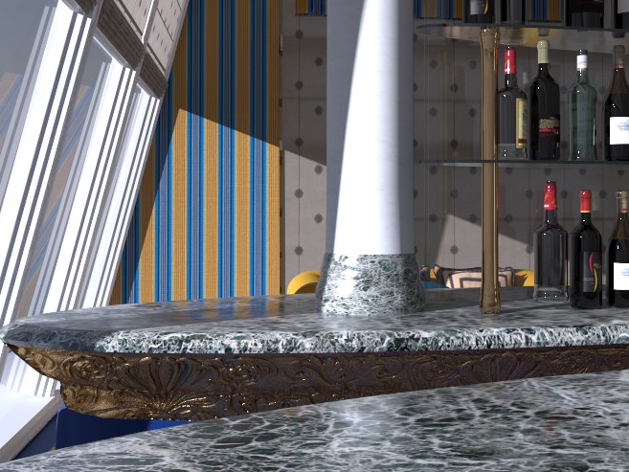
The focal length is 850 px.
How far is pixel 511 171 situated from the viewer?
1792mm

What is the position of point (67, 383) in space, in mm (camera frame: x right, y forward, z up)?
(-443, 1563, -264)

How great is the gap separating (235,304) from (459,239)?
0.49 m

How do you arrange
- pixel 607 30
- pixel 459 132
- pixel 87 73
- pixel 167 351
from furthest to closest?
pixel 87 73 → pixel 459 132 → pixel 607 30 → pixel 167 351

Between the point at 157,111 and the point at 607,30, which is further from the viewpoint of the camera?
the point at 157,111

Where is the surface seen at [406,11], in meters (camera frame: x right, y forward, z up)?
(0.18, 1.67, 0.45)

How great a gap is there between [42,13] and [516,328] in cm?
2463

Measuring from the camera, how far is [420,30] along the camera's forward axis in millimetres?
1616

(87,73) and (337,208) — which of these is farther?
(87,73)

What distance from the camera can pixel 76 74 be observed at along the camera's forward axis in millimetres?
3928

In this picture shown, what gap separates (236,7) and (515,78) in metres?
5.64

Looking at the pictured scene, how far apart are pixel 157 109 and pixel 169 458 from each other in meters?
6.36

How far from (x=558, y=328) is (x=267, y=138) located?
5670 millimetres

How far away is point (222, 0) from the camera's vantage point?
273 inches

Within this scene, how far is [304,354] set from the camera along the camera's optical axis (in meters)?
1.42

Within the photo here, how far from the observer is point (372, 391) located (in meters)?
1.48

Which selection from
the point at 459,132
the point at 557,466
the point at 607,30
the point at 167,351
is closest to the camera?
the point at 557,466

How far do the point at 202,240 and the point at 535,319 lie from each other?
5582 mm

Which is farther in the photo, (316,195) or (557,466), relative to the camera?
(316,195)

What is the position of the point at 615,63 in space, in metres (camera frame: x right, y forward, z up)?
(0.62, 1.71, 0.35)

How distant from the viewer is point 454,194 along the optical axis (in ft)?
5.77

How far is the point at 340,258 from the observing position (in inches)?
66.0

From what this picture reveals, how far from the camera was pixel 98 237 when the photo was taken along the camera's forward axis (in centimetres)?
2525
